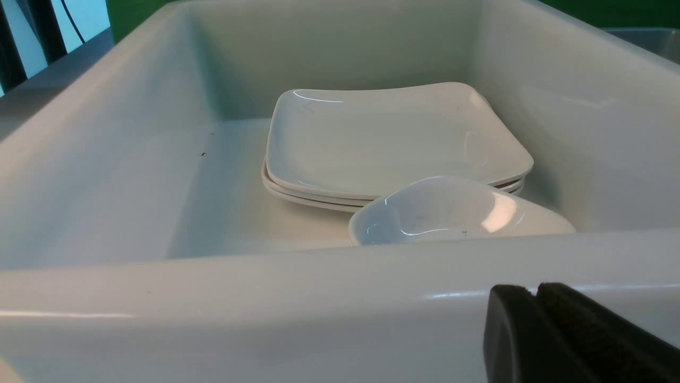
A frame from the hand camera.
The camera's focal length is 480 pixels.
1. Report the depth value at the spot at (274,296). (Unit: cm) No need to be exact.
15 centimeters.
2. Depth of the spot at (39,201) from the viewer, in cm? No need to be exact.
26 centimeters.
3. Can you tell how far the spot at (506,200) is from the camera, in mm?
334 millimeters.
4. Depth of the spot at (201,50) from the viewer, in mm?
564 millimeters.
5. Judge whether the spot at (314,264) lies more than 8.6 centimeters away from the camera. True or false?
True.
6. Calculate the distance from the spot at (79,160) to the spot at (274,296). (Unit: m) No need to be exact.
0.22 meters.
